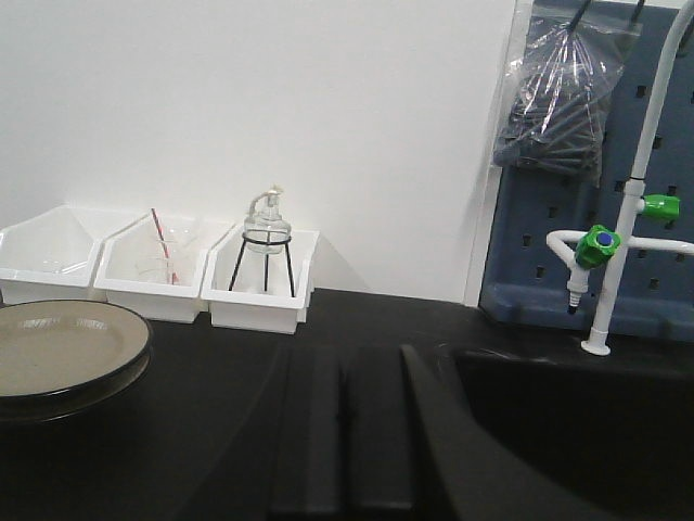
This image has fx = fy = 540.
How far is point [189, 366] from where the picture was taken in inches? ~28.0 in.
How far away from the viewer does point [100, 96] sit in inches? ~37.1 in.
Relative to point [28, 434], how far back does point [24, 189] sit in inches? ~17.3 in.
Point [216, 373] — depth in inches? ~27.5 in.
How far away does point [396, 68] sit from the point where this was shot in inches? ~36.0 in.
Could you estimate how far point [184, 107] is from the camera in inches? ~37.1 in.
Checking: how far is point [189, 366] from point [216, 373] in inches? ~1.6 in.
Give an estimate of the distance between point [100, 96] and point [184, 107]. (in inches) ~5.8 in.
